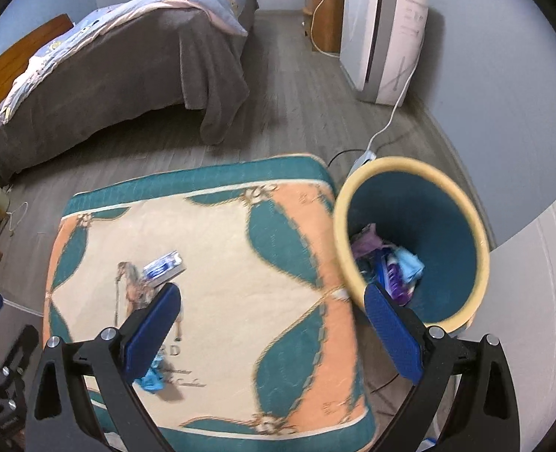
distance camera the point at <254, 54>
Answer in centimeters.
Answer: 112.7
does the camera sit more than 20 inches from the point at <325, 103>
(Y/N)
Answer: Y.
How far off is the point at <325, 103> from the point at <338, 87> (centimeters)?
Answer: 19.3
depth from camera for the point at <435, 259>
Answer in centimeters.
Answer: 36.3
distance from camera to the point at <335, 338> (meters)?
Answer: 0.226
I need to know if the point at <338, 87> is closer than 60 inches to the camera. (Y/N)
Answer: Y.
